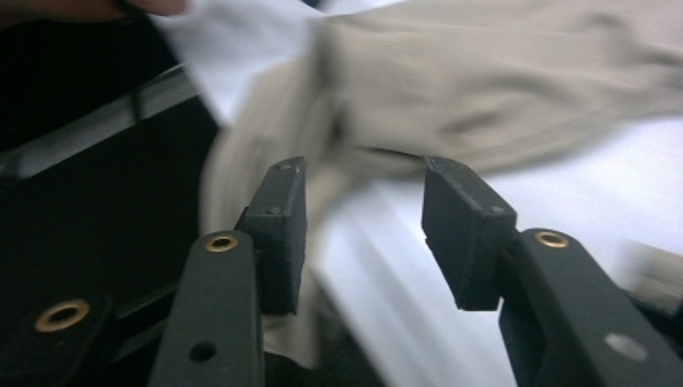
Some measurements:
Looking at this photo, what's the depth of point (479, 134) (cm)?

17.3 centimetres

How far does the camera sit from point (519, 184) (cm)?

15.7 centimetres

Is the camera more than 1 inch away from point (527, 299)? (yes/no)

Yes

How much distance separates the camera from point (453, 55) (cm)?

19.3 centimetres

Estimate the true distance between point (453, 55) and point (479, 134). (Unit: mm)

52 millimetres

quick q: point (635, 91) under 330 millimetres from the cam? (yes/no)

Yes

